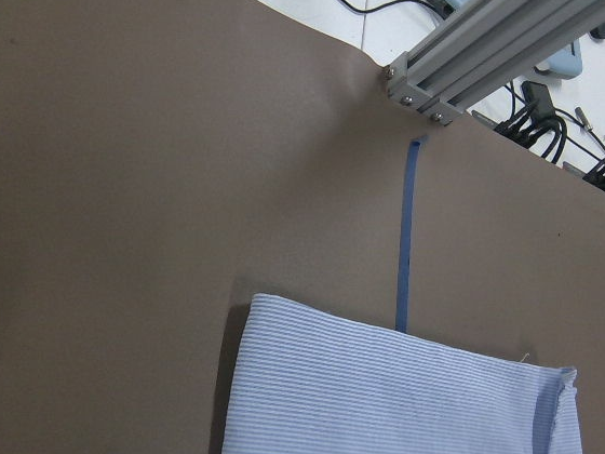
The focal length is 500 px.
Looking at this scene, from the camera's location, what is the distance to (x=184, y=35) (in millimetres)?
333

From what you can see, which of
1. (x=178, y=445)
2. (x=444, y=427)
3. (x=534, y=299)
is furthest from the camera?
(x=534, y=299)

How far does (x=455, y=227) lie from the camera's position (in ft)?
1.338

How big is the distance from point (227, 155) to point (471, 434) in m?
0.254

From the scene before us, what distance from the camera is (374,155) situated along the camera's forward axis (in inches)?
15.20

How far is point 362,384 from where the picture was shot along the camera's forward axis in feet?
1.011

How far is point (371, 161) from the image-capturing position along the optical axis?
1.255 ft

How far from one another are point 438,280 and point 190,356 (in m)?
0.199

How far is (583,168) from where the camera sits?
2.407 ft

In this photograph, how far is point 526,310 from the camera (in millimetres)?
422

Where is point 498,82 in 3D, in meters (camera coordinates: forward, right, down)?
(0.378, 0.146, -0.107)

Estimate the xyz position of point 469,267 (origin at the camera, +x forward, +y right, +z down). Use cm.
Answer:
(40.2, 13.3, 3.2)

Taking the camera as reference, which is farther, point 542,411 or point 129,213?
point 542,411

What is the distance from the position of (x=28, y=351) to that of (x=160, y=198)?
105 mm

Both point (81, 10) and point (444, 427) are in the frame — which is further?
point (444, 427)

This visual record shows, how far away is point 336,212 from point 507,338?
17.9 centimetres

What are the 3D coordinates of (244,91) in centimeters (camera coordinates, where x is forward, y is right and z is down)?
(34.4, -3.9, -9.2)

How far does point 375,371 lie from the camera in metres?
0.315

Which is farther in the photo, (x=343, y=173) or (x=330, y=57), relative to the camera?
(x=330, y=57)

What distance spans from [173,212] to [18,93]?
10.1cm

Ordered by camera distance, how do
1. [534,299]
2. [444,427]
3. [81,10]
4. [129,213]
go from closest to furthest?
[129,213], [81,10], [444,427], [534,299]

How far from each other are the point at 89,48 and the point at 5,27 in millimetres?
43

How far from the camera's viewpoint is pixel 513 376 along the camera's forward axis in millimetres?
375
